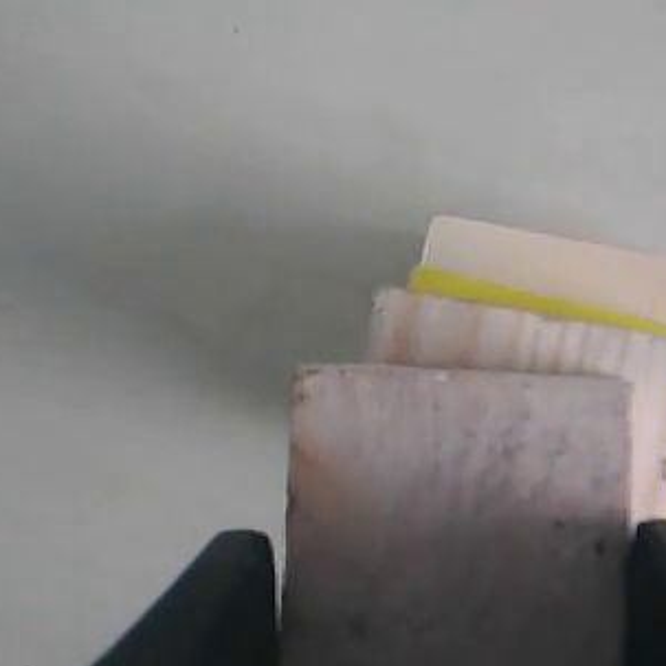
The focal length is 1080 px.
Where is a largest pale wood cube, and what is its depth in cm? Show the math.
Location: (458, 497)
Endpoints: (287, 546), (623, 562)
Size in the image = sqrt((623 - 287)^2 + (562 - 546)^2) = 336 px
Actual size: about 3.5 cm
Depth = focal length * actual size / size in the image = 1080 * 3.5 / 336 = 11.2 cm
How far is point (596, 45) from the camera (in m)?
0.347
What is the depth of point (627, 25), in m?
0.346
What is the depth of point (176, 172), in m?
0.378
